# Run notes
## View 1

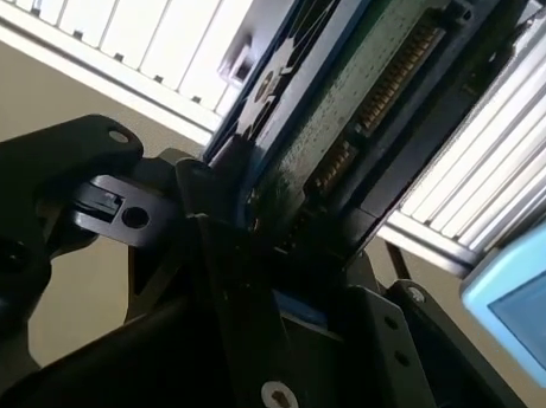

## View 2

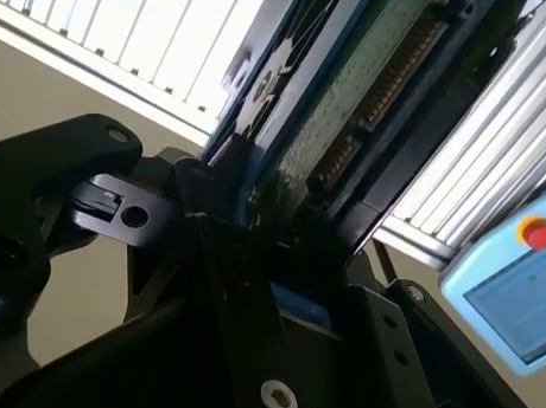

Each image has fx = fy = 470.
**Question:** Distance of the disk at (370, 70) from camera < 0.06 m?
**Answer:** nope

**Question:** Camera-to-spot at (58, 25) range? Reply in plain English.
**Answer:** From where the picture was taken, the spot at (58, 25) is about 0.470 m away.

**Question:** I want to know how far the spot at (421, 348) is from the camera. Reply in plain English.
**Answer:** The depth of the spot at (421, 348) is 0.111 m.

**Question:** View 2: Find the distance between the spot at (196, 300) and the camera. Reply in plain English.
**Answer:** The distance from the camera to the spot at (196, 300) is 0.085 m.

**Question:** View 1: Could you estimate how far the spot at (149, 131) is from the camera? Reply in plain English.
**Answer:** The depth at the spot at (149, 131) is 1.334 m.

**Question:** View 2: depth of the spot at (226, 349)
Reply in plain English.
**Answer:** Looking through the camera, the spot at (226, 349) is about 0.071 m away.

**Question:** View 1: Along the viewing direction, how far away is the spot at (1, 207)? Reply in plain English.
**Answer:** The camera is separated from the spot at (1, 207) by 0.075 m.

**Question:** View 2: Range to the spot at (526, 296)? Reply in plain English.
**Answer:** The z-distance from the camera to the spot at (526, 296) is 0.575 m.

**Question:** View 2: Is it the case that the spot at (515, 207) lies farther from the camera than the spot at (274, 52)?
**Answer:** yep

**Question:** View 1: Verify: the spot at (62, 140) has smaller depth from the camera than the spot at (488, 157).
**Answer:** yep

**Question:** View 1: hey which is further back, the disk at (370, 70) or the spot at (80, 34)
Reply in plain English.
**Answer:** Measured from the camera, the farther of the disk at (370, 70) and the spot at (80, 34) is the spot at (80, 34).

